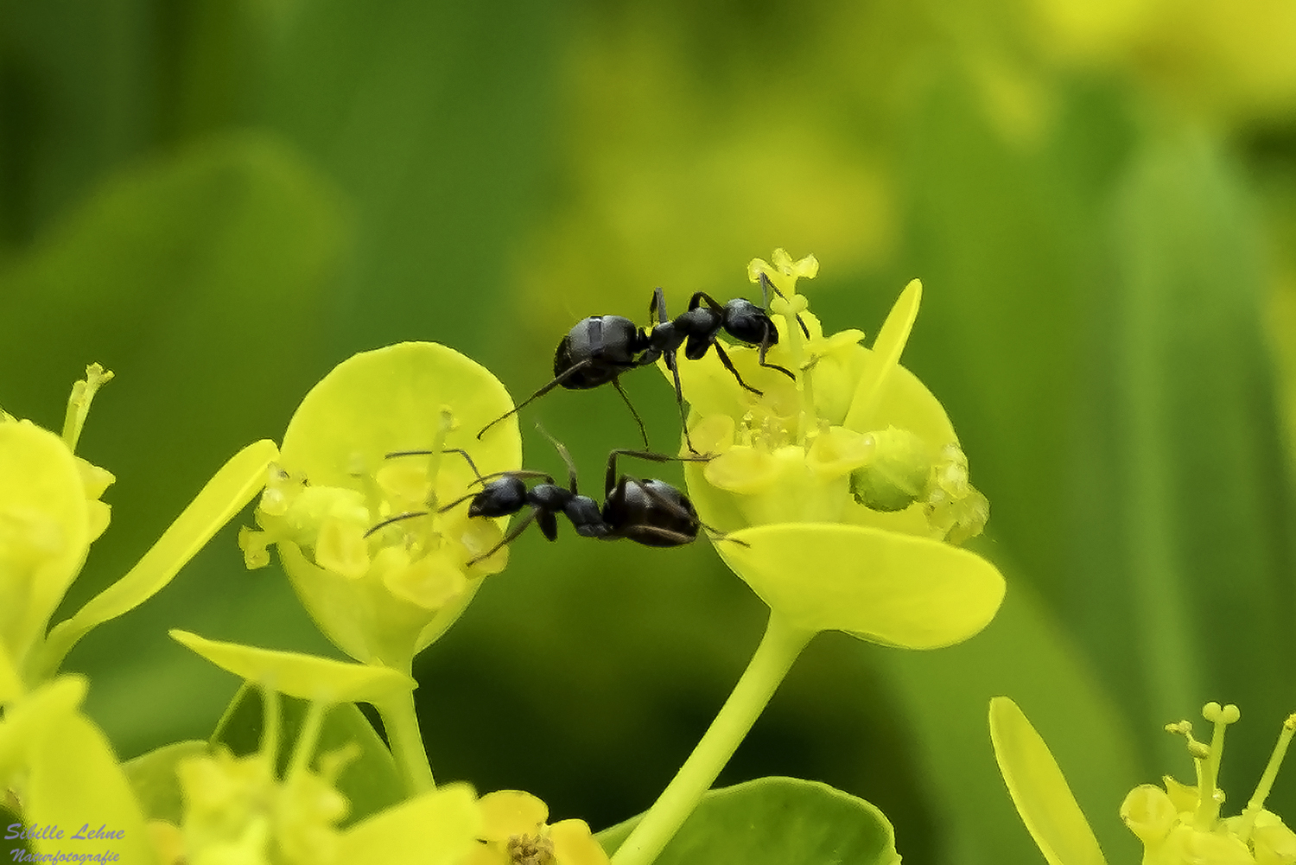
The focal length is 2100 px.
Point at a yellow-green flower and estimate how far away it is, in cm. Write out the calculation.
Position in the image: (839, 479)
Edge pixels: (749, 269), (936, 646)
Span in the image = √((936 - 749)² + (646 - 269)²) = 421 px
True span ≈ 1.2 cm
Distance from the camera = focal length × true span / span in the image = 2100 × 1.2 / 421 = 6.0 cm
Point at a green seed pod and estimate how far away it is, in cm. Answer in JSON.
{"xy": [893, 473], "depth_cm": 5.8}
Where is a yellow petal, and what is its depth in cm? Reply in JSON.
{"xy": [868, 582], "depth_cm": 5.4}
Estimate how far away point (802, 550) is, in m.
0.053
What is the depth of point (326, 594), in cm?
5.8
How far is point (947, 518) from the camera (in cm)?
6.0
